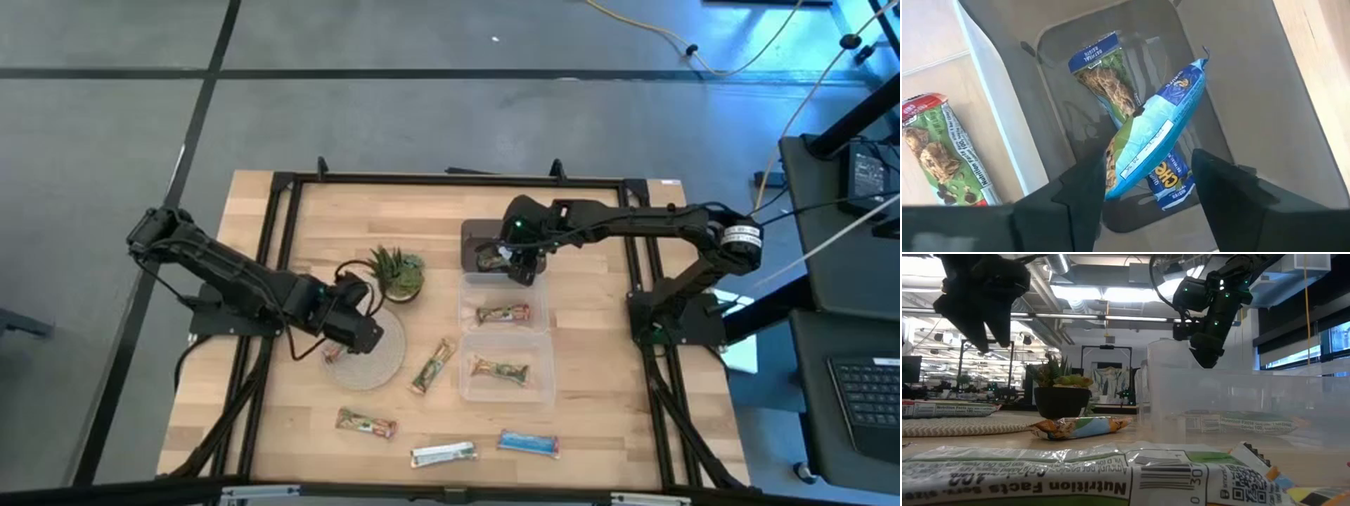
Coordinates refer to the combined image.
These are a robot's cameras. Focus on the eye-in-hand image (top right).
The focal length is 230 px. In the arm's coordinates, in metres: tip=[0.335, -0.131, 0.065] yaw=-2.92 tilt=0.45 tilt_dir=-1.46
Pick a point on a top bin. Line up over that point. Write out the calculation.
Top bin: at (1238, 91)
Going straight down, the gripper lands at: (1139, 160)
Offset right in the image ≈ 0.073 m
Offset up in the image ≈ 0.048 m
Image right, in the arm's axes = (cos(yaw), sin(yaw)) = (cos(-2.92), sin(-2.92)) = (-0.976, -0.220)
Image up, in the arm's axes = (-sin(yaw), cos(yaw)) = (0.220, -0.976)
Move = offset right · image right + offset up · image up = 0.073 · (-0.976, -0.220) + 0.048 · (0.220, -0.976) = (-0.061, -0.063) m
Goal = tip + move = (0.335, -0.131) + (-0.061, -0.063) = (0.274, -0.194) m
Length of the move = √((-0.061)² + (-0.063)²) = 0.088 m
Lined up before the move (within 0.02 m)? 0.088 ≥ 0.02, so no
